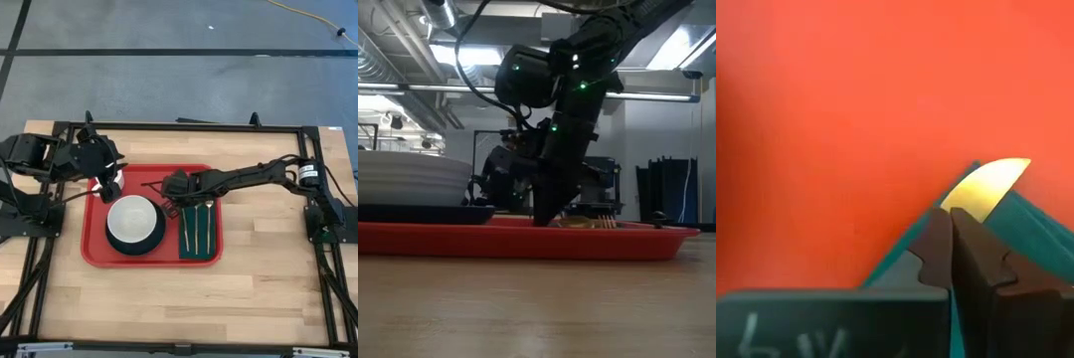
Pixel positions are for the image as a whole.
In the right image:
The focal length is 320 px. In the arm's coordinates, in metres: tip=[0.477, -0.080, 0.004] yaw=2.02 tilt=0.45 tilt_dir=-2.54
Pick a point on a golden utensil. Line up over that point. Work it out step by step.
Golden utensil: pixel (989, 184)
Going straight down, the gripper lands at: (947, 231)
Error right in the picture ~ 0.015 m
Error up in the picture ~ 0.017 m
Picture right, in the arm's axes = (cos(yaw), sin(yaw)) = (cos(2.02), sin(2.02)) = (-0.434, 0.901)
Picture up, in the arm's axes = (-sin(yaw), cos(yaw)) = (-0.901, -0.434)
Move = error right * picture right + error up * picture up = 0.015 * (-0.434, 0.901) + 0.017 * (-0.901, -0.434) = (-0.022, 0.006) m
Goal = tip + move = (0.477, -0.080) + (-0.022, 0.006) = (0.455, -0.074) m
Length of the move = sqrt((-0.022)**2 + 0.006**2) = 0.023 m
Already lined up (within 0.02 m)? 0.023 >= 0.02, so no
